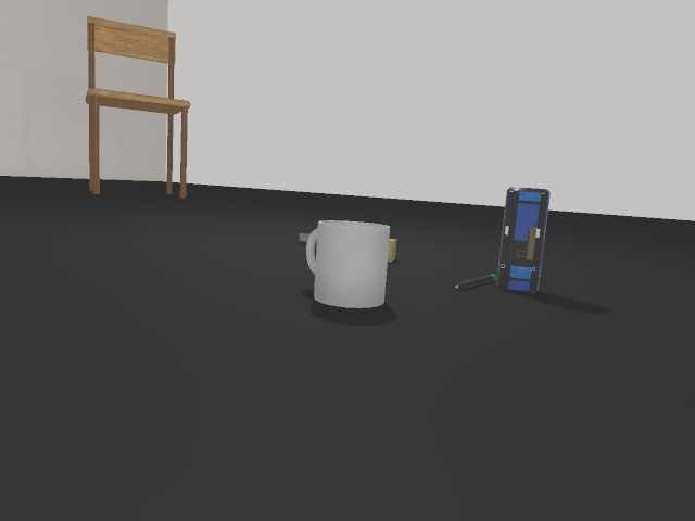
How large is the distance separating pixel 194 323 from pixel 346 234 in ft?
0.559

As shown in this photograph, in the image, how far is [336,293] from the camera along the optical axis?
522mm

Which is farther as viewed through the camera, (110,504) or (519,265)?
(519,265)

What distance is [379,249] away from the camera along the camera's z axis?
524 mm

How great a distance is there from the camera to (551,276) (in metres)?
0.818

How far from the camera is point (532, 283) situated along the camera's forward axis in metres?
0.654

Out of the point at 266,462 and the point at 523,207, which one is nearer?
the point at 266,462

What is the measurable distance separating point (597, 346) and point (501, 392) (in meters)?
0.166

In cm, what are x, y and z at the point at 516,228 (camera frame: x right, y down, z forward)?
(21.3, -4.0, 64.7)

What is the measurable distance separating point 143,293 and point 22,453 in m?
0.311

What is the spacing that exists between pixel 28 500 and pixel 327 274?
35.6 cm

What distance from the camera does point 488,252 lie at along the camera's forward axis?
1088 mm

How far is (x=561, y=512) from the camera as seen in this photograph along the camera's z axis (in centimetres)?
20.6

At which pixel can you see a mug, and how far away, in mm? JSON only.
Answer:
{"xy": [349, 263], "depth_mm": 515}

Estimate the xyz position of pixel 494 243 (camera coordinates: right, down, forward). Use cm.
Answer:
(36.8, -4.2, 128.4)

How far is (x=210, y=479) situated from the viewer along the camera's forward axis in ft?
0.697

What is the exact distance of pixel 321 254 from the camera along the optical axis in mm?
530

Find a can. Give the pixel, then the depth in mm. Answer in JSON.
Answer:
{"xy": [522, 239], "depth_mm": 645}

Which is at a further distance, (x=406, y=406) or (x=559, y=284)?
(x=559, y=284)
